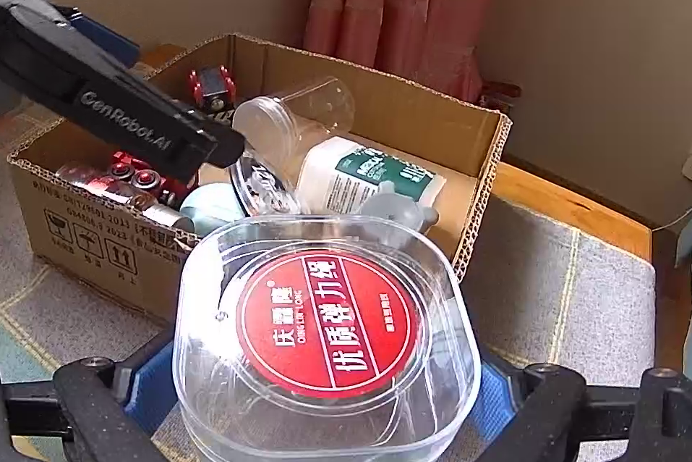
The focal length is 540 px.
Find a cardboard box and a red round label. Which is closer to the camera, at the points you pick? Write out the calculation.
Cardboard box: at (108, 247), depth ≈ 27.7 cm
Red round label: at (330, 325), depth ≈ 11.6 cm
Comparison: 11.6 < 27.7
Answer: red round label
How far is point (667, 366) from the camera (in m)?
0.904
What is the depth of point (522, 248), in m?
0.396
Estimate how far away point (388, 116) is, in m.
0.446
